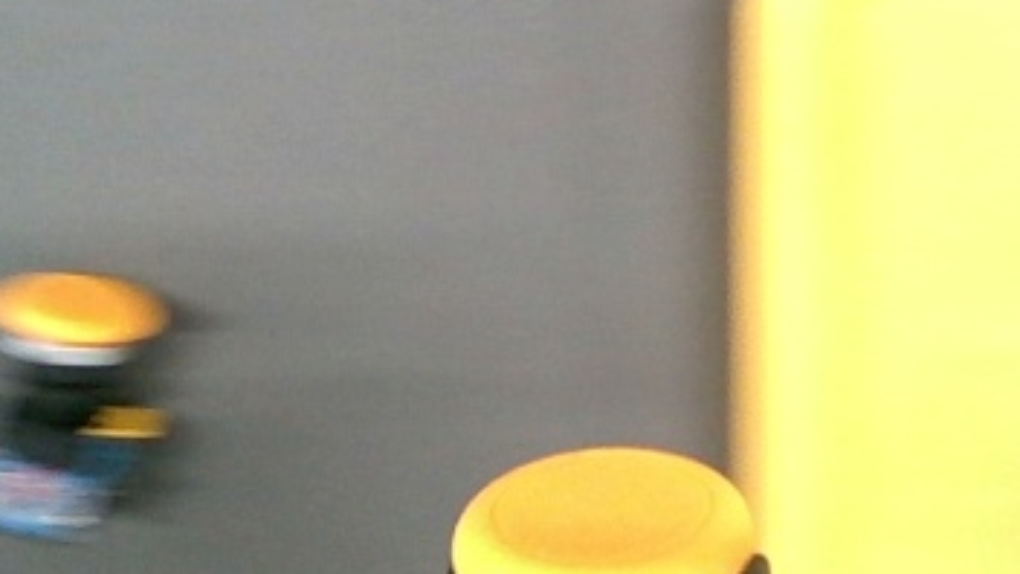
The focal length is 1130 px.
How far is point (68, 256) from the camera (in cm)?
34.6
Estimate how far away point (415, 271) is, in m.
0.351
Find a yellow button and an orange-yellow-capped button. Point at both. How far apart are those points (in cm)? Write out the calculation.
Yellow button: at (62, 308), depth ≈ 32.8 cm
Orange-yellow-capped button: at (598, 546), depth ≈ 13.9 cm
Difference in the image plane ≈ 16.9 cm
Depth difference = 32.8 - 13.9 = 18.9 cm
Total distance = √(difference in the image plane² + depth difference²) = √(16.9² + 18.9²) = 25.4 cm
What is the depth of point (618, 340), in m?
0.359
